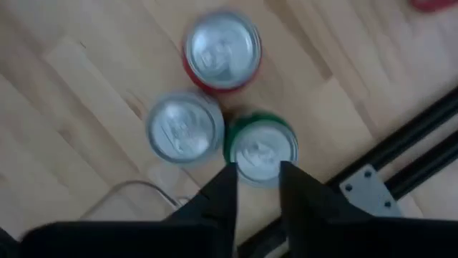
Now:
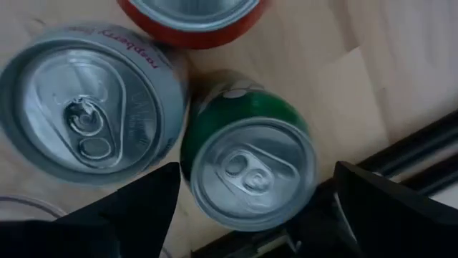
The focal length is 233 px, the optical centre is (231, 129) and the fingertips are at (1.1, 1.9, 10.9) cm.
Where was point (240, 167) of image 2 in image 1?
[255, 150]
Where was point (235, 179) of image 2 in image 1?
[253, 157]
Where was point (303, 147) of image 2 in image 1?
[288, 138]
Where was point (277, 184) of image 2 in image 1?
[276, 156]
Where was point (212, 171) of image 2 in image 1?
[241, 155]
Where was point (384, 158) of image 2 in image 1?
[374, 152]
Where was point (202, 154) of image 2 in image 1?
[234, 146]
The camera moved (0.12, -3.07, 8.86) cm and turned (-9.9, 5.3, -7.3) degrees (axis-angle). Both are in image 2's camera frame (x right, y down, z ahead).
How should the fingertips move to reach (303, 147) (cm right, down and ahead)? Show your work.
In image 1: (288, 138)
Lens distortion: small
With the camera's turn undone = (288, 138) rotated by (9.9, -5.3, 7.3) degrees = (267, 104)
Disparity in y = 104 - 147 = -43 px
Pixels from centre = 104 - 129 = -25 px
Depth = (focal length * move down - pixels from centre * move ahead) / disparity = (233 * (-3.07) - (-25) * 8.86) / (-43) = (-715.31 - (-221.5)) / (-43) = -493.81 / (-43) = 11.5 cm
Right of the camera = (x - centre x) * depth / focal length = (303 - 231) * 11.5 / 233 = 3.6 cm
Down from the camera = (y - centre y) * depth / focal length = (147 - 129) * 11.5 / 233 = 0.9 cm
From the fingertips = (right, down, depth) - fingertips = (3.6, 0.9, 11.5) - (1.1, 1.9, 10.9) = (2.5, -1.0, 0.6) cm
Is that point where the fingertips would close? maybe
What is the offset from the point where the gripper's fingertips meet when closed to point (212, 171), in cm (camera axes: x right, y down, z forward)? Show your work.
In image 1: (241, 155)
Lens distortion: small
With the camera's turn undone = (241, 155) rotated by (9.9, -5.3, 7.3) degrees = (219, 114)
Disparity in y = 114 - 171 = -57 px
Pixels from centre = 114 - 129 = -15 px
Depth = (focal length * move down - pixels from centre * move ahead) / disparity = (233 * (-3.07) - (-15) * 8.86) / (-57) = (-715.31 - (-132.9)) / (-57) = -582.41 / (-57) = 10.2 cm
Right of the camera = (x - centre x) * depth / focal length = (212 - 231) * 10.2 / 233 = -0.8 cm
Down from the camera = (y - centre y) * depth / focal length = (171 - 129) * 10.2 / 233 = 1.8 cm
From the fingertips = (right, down, depth) - fingertips = (-0.8, 1.8, 10.2) - (1.1, 1.9, 10.9) = (-1.9, -0.1, -0.7) cm
Is that point where the fingertips would close? yes
